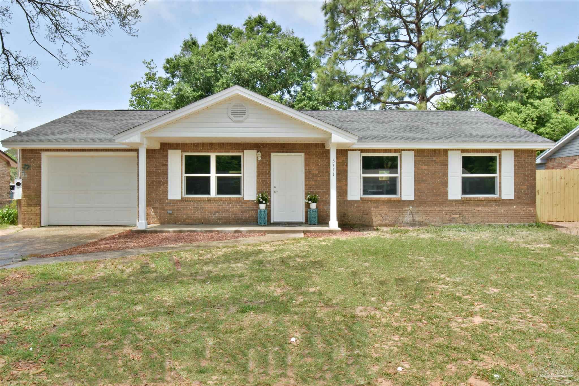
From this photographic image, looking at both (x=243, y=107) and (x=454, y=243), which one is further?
(x=243, y=107)

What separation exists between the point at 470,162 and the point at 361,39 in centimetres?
1767

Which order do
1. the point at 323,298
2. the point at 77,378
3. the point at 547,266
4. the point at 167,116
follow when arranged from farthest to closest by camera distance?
1. the point at 167,116
2. the point at 547,266
3. the point at 323,298
4. the point at 77,378

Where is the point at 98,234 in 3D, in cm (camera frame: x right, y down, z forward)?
(-551, 119, 1080)

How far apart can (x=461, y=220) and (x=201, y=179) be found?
870 centimetres

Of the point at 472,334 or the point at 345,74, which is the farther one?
the point at 345,74

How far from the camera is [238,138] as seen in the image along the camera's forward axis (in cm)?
1153

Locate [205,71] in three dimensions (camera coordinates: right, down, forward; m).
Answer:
(-6.12, -8.90, 27.34)

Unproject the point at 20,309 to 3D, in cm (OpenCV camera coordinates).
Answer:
(-314, 136, 436)

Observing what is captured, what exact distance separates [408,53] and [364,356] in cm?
2679

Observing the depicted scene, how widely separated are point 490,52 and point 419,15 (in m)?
6.02

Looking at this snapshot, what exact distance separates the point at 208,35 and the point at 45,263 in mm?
30760

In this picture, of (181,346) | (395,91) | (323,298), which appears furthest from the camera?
(395,91)

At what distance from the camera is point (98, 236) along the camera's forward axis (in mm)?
10250

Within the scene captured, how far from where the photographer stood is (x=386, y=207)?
12.3 m

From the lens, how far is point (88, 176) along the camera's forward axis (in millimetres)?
12570

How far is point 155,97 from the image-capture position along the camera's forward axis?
1281 inches

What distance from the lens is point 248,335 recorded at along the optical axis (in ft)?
12.0

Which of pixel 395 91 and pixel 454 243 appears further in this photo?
pixel 395 91

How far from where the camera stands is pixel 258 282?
18.0 ft

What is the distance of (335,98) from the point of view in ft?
89.3

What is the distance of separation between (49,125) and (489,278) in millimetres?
14218

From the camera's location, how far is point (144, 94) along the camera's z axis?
3359cm
